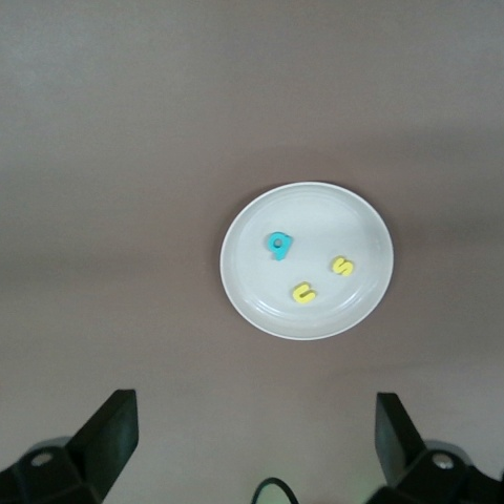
Input: Is the gripper to the left of the plate at (307, 261) in the image? Reply YES or NO.
Output: YES
Input: Does the TCP fall short of the plate at (307, 261) after 0.7 m along its heading? Reply YES or NO.
Output: NO
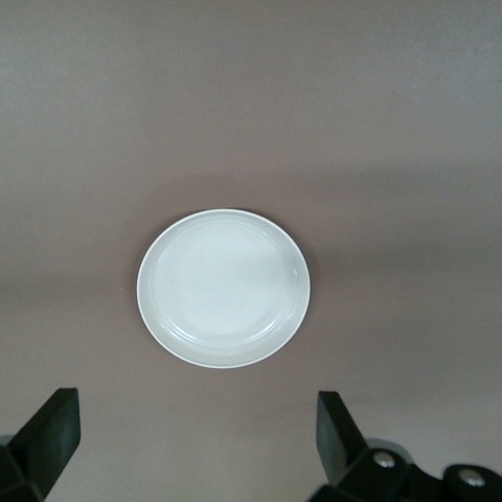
Input: Does the TCP fall short of the plate at (224, 276) after 0.16 m along its heading? Reply YES or NO.
Output: YES
